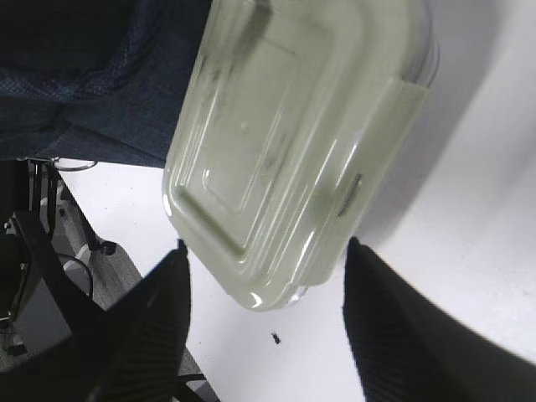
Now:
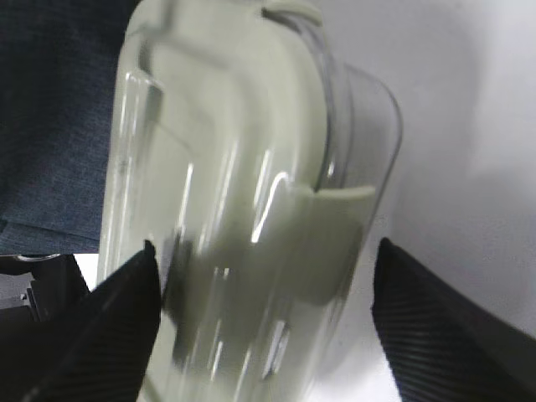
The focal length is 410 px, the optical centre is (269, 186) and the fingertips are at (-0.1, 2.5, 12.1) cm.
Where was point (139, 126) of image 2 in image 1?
[237, 41]
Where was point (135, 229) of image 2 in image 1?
[221, 126]
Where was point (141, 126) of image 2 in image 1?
[239, 40]
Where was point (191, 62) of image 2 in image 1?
out of view
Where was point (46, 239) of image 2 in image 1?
[98, 145]
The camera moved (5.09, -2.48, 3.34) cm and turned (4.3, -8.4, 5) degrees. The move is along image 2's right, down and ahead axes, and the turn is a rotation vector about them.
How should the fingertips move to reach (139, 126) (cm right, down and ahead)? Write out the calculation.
Match in image 1: (237, 41)
Lens distortion: small
Corrected for the turn = (237, 41) rotated by (-4.3, 8.4, -5) degrees = (286, 76)
Disparity in x = 286 - 139 = 147 px
Pixels from centre = 286 - 269 = 17 px
Depth = (focal length * move right - pixels from centre * move ahead) / disparity = (410 * 5.09 - 17 * 3.34) / 147 = (2086.9 - 56.78) / 147 = 2030.12 / 147 = 13.8 cm
Right of the camera = (x - centre x) * depth / focal length = (139 - 269) * 13.8 / 410 = -4.4 cm
Down from the camera = (y - centre y) * depth / focal length = (126 - 186) * 13.8 / 410 = -2.0 cm
Offset = (right, down, depth) - fingertips = (-4.4, -2.0, 13.8) - (-0.1, 2.5, 12.1) = (-4.3, -4.5, 1.7) cm
Would the fingertips close on that exact spot? no
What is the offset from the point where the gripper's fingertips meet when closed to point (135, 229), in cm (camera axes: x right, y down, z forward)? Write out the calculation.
Match in image 1: (221, 126)
Lens distortion: small
Corrected for the turn = (221, 126) rotated by (-4.3, 8.4, -5) degrees = (278, 159)
Disparity in x = 278 - 135 = 143 px
Pixels from centre = 278 - 269 = 9 px
Depth = (focal length * move right - pixels from centre * move ahead) / disparity = (410 * 5.09 - 9 * 3.34) / 143 = (2086.9 - 30.06) / 143 = 2056.84 / 143 = 14.4 cm
Right of the camera = (x - centre x) * depth / focal length = (135 - 269) * 14.4 / 410 = -4.7 cm
Down from the camera = (y - centre y) * depth / focal length = (229 - 186) * 14.4 / 410 = 1.5 cm
Offset = (right, down, depth) - fingertips = (-4.7, 1.5, 14.4) - (-0.1, 2.5, 12.1) = (-4.6, -1.0, 2.3) cm
Would the fingertips close on that exact spot? no
